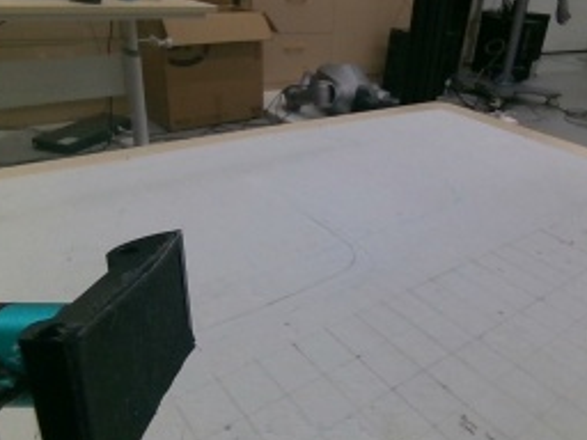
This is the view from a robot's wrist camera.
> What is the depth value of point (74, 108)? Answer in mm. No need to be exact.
2334
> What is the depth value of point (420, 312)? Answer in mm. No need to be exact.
258
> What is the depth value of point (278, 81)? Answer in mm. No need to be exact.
2981
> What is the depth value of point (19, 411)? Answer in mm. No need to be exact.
201
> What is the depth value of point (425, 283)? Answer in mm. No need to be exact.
282
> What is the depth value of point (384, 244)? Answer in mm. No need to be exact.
322
